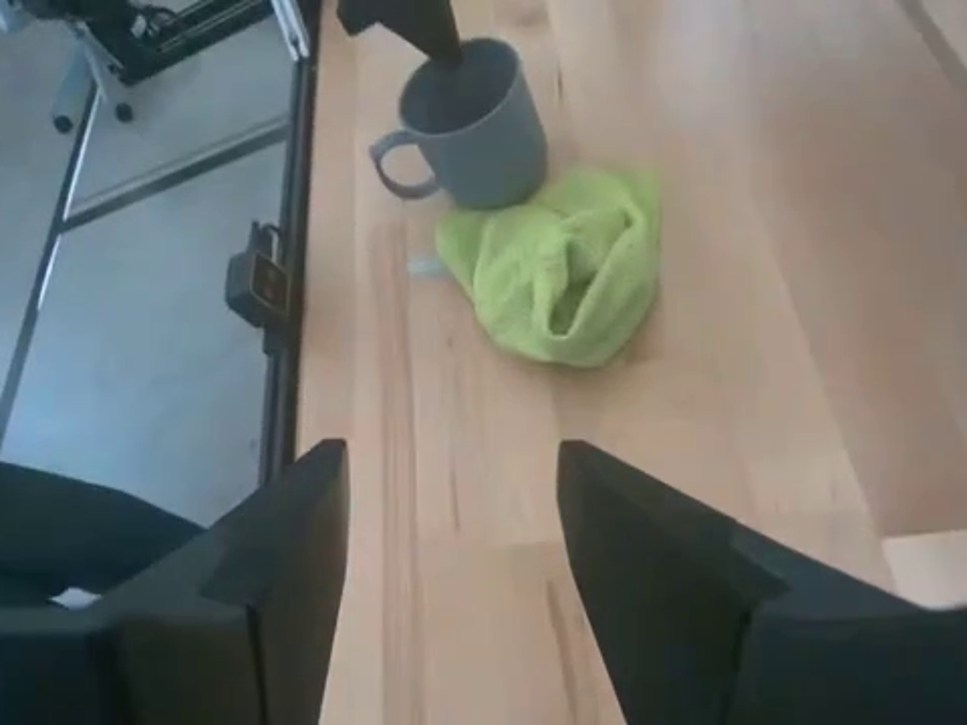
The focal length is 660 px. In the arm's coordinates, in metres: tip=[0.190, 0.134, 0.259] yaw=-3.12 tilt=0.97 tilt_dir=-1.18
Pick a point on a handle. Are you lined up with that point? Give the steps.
Handle: at (399, 139)
Spot straight below the gripper: (689, 643)
Gap right in the image ≈ -0.123 m
Gap up in the image ≈ 0.338 m
Image right, in the arm's axes = (cos(yaw), sin(yaw)) = (cos(-3.12), sin(-3.12)) = (-1.000, -0.022)
Image up, in the arm's axes = (-sin(yaw), cos(yaw)) = (0.022, -1.000)
Move = gap right · image right + gap up · image up = -0.123 · (-1.000, -0.022) + 0.338 · (0.022, -1.000) = (0.130, -0.335) m
New position = tip + move = (0.190, 0.134) + (0.130, -0.335) = (0.320, -0.201) m
Length of the move = √(0.130² + (-0.335)²) = 0.359 m
Lined up (within 0.02 m)? 0.359 ≥ 0.02, so no
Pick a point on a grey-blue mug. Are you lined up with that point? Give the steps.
Grey-blue mug: at (468, 111)
Spot straight below the gripper: (689, 643)
Gap right in the image ≈ -0.071 m
Gap up in the image ≈ 0.346 m
Image right, in the arm's axes = (cos(yaw), sin(yaw)) = (cos(-3.12), sin(-3.12)) = (-1.000, -0.022)
Image up, in the arm's axes = (-sin(yaw), cos(yaw)) = (0.022, -1.000)
Move = gap right · image right + gap up · image up = -0.071 · (-1.000, -0.022) + 0.346 · (0.022, -1.000) = (0.079, -0.344) m
New position = tip + move = (0.190, 0.134) + (0.079, -0.344) = (0.269, -0.210) m
Length of the move = √(0.079² + (-0.344)²) = 0.353 m
Lined up (within 0.02 m)? 0.353 ≥ 0.02, so no
